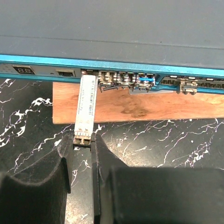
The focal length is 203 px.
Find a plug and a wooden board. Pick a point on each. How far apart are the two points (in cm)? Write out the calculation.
Plug: pixel (86, 103), depth ≈ 14.7 cm
Wooden board: pixel (156, 106), depth ≈ 44.8 cm
Offset in the image plane ≈ 14.5 cm
Depth offset = 44.8 - 14.7 = 30.1 cm
Total distance = sqrt(offset in the image plane^2 + depth offset^2) = sqrt(14.5^2 + 30.1^2) = 33.4 cm
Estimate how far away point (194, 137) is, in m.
0.446
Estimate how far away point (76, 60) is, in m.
0.146
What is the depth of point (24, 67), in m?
0.170
